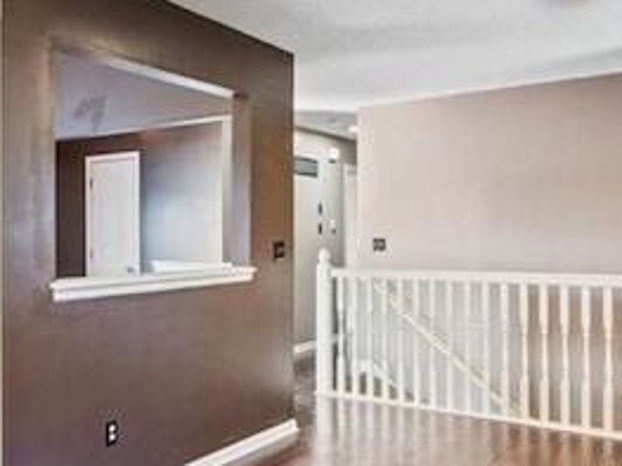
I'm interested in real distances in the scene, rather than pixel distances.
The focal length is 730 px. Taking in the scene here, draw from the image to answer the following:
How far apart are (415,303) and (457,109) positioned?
1.81 metres

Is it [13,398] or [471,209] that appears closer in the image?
[13,398]

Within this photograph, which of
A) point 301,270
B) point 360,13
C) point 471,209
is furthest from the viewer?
point 301,270

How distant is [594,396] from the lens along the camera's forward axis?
19.3ft

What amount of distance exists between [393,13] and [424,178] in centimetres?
290

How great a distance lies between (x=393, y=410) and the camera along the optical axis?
5.29 meters

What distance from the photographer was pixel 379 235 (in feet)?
22.5

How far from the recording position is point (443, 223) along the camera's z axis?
655cm

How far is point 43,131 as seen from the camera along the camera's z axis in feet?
8.87

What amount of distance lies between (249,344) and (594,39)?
2.63 m

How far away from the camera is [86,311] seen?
2916mm

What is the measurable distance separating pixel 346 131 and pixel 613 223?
324cm

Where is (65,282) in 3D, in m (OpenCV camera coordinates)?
(-1.00, 0.20, 2.81)

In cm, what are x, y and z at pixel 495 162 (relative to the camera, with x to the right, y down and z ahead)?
(141, -57, 636)

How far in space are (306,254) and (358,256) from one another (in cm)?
94

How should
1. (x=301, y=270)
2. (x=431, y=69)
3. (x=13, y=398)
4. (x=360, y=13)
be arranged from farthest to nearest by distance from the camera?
(x=301, y=270), (x=431, y=69), (x=360, y=13), (x=13, y=398)

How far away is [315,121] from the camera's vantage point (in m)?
7.76

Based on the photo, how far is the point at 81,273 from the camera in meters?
6.96

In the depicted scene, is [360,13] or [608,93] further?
[608,93]

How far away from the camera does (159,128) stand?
645cm

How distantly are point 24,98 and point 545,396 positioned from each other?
3775 mm

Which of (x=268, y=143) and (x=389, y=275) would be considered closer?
(x=268, y=143)

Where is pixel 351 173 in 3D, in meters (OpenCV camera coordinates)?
(0.41, -0.71, 9.09)
